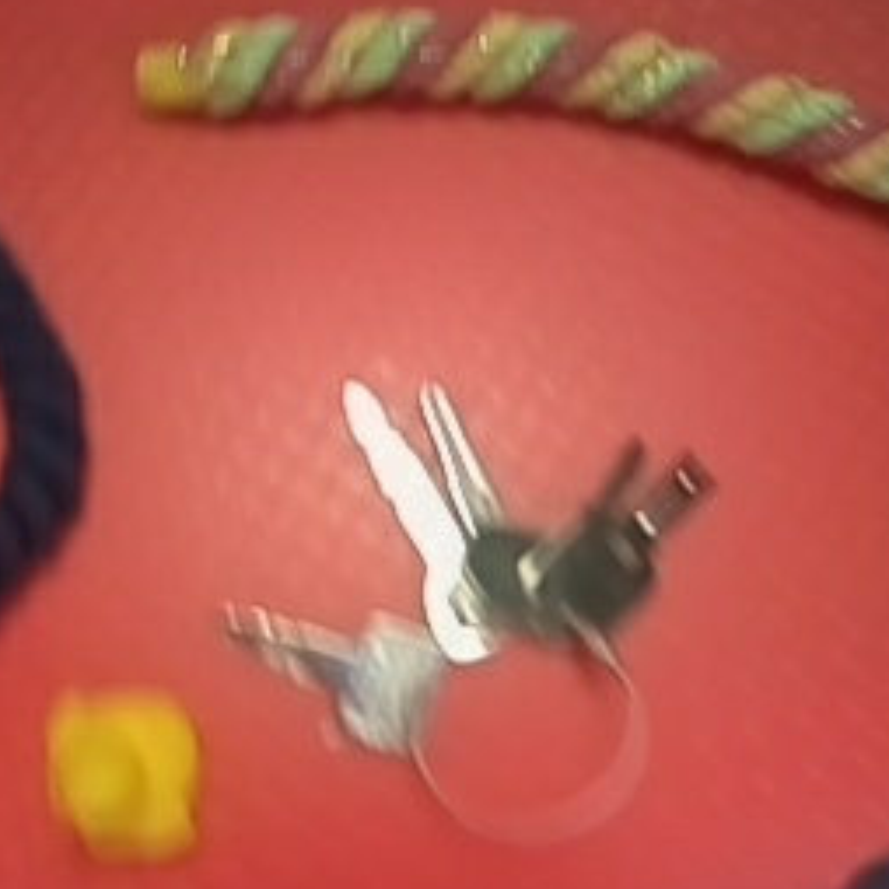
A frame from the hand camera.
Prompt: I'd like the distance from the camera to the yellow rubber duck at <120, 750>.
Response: 22.6 cm

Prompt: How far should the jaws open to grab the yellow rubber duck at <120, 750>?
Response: 2.8 cm

